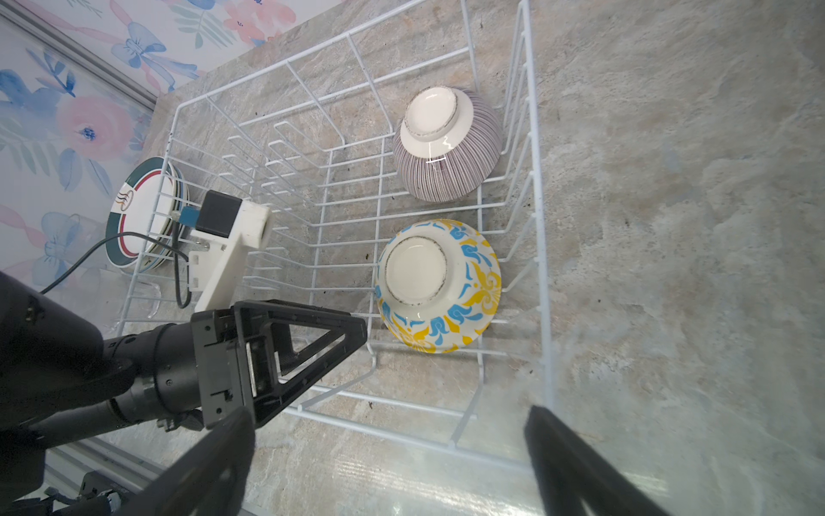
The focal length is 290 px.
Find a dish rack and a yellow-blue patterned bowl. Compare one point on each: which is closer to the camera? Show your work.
Dish rack: at (302, 158), depth ≈ 44.5 cm
Yellow-blue patterned bowl: at (439, 273), depth ≈ 19.9 cm
Depths: 19.9 < 44.5
Closer: yellow-blue patterned bowl
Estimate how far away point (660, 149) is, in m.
0.248
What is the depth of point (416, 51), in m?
0.397
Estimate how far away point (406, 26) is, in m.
0.417
